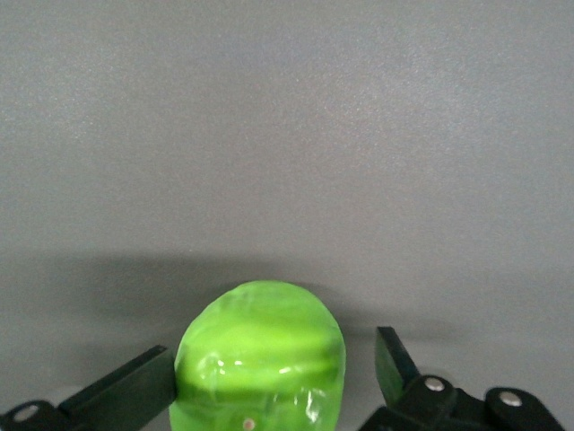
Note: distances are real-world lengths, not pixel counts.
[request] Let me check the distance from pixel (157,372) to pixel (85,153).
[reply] Approx. 0.118 metres
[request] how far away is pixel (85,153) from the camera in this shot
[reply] Approx. 0.180 metres
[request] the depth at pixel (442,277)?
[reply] Approx. 0.186 metres
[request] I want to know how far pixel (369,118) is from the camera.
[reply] Approx. 0.180 metres
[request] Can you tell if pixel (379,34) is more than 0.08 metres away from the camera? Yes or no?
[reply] Yes
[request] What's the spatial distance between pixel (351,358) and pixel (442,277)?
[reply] Approx. 0.066 metres
